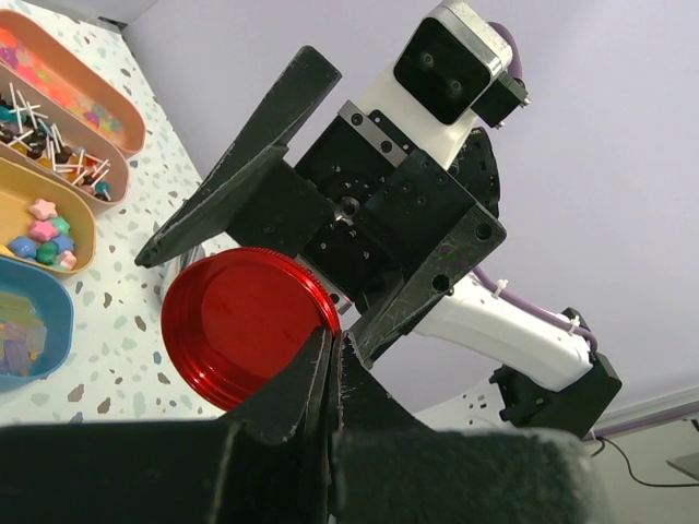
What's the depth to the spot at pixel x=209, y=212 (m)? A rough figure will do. 0.17m
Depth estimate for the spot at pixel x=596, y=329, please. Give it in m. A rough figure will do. 0.71m
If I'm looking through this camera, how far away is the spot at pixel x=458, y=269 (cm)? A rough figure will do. 20cm
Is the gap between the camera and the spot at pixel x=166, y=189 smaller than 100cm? yes
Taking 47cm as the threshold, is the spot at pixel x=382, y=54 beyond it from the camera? yes
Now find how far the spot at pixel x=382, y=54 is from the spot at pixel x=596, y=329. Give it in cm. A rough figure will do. 58cm
